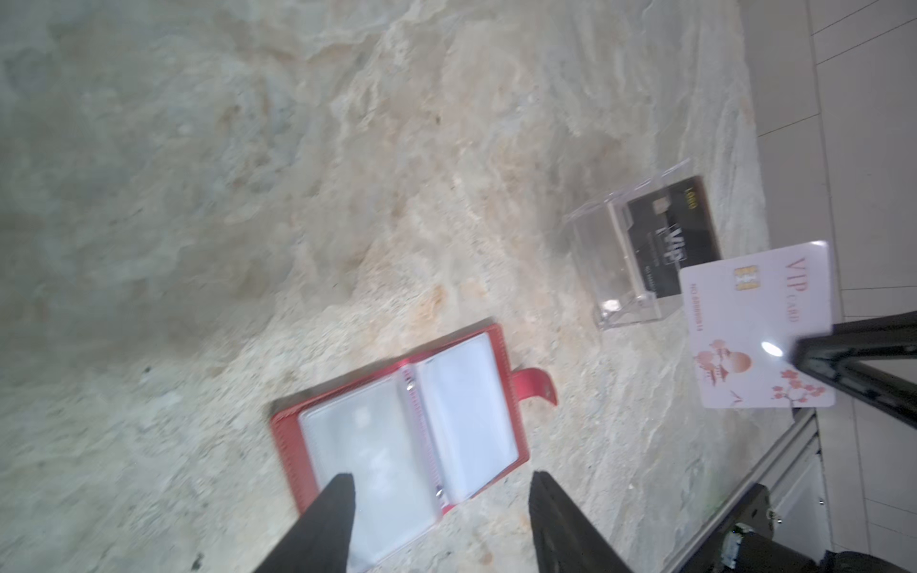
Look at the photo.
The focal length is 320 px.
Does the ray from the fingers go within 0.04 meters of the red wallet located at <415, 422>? No
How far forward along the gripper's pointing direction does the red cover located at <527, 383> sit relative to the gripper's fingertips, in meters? 0.136 meters more.
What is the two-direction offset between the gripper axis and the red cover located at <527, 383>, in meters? In the tool frame, pointing the fingers straight at the red cover located at <527, 383> calls for a shift of 0.068 meters to the right and 0.077 meters down.
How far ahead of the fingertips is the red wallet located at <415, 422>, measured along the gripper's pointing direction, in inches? 3.5 inches along the approach axis.
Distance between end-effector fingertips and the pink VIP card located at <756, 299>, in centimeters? Around 20.3 centimeters to the pink VIP card located at <756, 299>.
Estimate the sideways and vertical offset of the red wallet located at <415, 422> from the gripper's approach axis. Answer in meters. In the tool frame, pointing the fingers straight at the red wallet located at <415, 422> calls for a shift of 0.015 meters to the left and 0.066 meters down.
